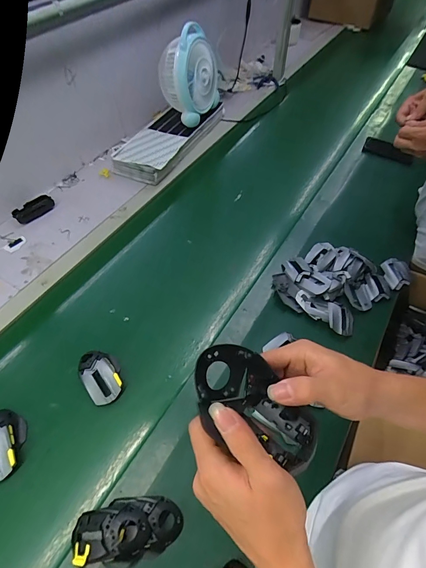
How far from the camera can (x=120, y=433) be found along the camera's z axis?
22.85 inches

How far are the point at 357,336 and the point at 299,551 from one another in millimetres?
527

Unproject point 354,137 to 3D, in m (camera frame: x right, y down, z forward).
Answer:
(0.496, -0.515, 1.136)

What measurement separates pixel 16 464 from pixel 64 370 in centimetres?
16.6

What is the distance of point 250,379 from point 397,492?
0.679ft

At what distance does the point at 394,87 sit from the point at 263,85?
54.3 cm

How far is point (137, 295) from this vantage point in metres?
0.752

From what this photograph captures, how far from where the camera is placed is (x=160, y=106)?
118.3 centimetres

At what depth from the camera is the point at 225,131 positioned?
1.174 m

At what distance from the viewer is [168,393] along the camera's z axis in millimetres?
619

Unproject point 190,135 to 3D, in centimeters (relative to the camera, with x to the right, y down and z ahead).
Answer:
(-7.2, -47.5, 103.4)

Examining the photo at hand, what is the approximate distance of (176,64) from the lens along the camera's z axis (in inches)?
34.33

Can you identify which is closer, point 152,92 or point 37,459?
point 37,459

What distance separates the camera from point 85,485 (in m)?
0.536

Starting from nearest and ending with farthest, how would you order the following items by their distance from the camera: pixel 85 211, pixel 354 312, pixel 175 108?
1. pixel 354 312
2. pixel 85 211
3. pixel 175 108

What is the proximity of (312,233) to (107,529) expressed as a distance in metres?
0.795

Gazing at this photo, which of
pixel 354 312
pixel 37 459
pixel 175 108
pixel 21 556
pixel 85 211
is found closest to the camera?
pixel 21 556

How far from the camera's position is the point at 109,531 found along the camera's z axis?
45.7cm

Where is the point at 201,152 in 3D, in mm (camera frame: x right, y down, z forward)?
(-39, -459, 1128)

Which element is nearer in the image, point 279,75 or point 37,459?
point 37,459

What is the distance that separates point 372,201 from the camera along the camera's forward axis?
992 mm

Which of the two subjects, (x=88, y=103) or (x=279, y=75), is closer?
(x=88, y=103)

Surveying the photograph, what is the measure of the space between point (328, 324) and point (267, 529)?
20.49 inches
